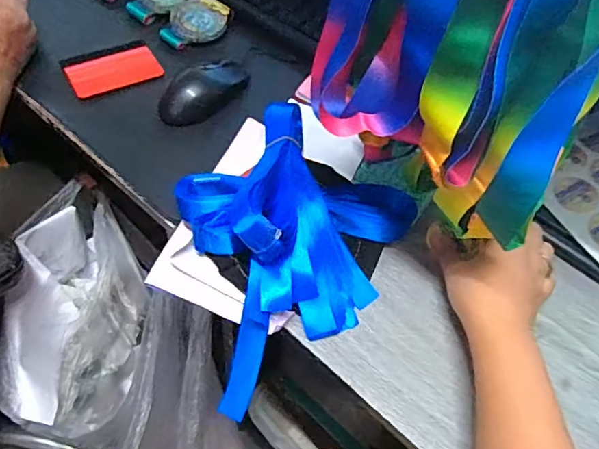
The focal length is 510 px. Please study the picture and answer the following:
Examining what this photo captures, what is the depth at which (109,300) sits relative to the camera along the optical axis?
0.65 metres

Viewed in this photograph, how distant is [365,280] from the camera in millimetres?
458

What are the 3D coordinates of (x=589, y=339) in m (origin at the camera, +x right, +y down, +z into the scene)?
(0.251, 0.099, 0.448)

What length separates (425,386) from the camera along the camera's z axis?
412 mm

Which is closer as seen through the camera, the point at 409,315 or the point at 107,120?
the point at 409,315

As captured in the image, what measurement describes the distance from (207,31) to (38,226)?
315 mm

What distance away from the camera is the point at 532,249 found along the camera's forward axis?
1.424ft

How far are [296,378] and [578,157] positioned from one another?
0.49 meters

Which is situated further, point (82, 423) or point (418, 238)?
point (82, 423)

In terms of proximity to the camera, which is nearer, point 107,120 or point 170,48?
point 107,120

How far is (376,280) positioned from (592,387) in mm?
194

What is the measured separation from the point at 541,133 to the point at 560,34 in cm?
5.4

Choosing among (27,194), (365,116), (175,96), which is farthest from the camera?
(27,194)

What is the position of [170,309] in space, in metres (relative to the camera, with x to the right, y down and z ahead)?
(-0.162, 0.107, 0.646)

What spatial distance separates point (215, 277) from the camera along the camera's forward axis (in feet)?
1.52

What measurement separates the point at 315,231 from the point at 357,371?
120 mm

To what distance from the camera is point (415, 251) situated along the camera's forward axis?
48.0 cm

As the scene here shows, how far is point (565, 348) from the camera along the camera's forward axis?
1.447ft

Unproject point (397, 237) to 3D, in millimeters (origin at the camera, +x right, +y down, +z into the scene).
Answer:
(91, 12, 477)

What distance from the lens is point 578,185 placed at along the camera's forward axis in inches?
19.94

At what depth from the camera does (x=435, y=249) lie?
1.578 feet

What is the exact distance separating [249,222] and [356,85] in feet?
0.42

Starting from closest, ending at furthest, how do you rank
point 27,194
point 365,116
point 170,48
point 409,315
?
point 365,116
point 409,315
point 170,48
point 27,194
